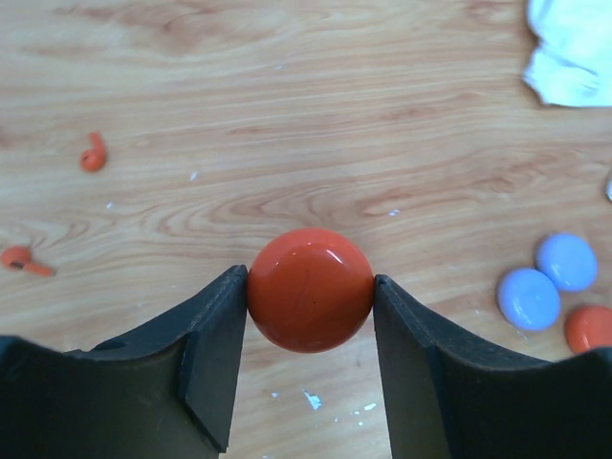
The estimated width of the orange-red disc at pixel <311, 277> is 5 centimetres.
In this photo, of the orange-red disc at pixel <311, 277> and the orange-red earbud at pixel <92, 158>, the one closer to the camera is the orange-red disc.
